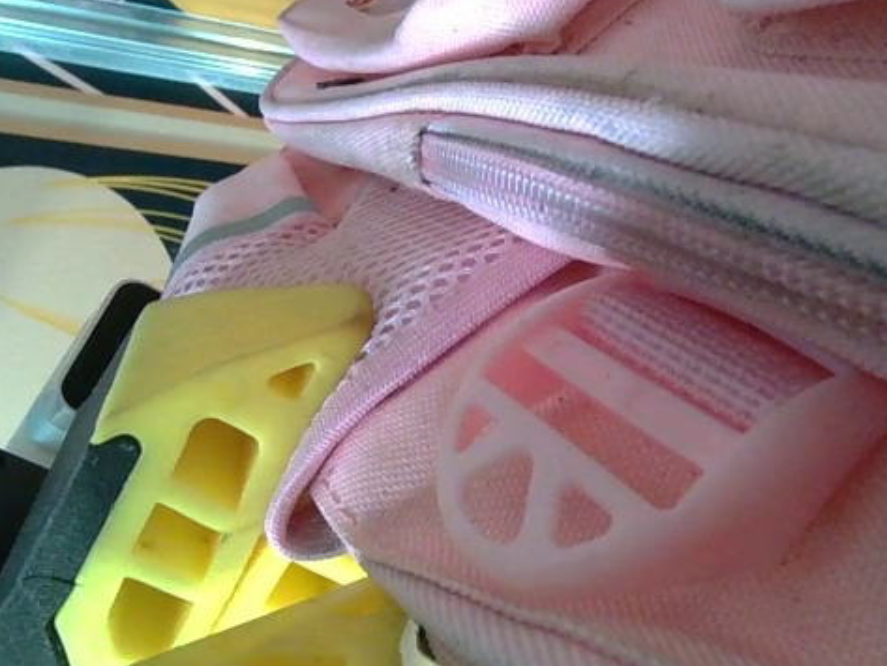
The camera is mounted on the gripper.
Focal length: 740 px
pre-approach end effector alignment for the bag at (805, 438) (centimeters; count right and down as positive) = [+2.5, -3.4]
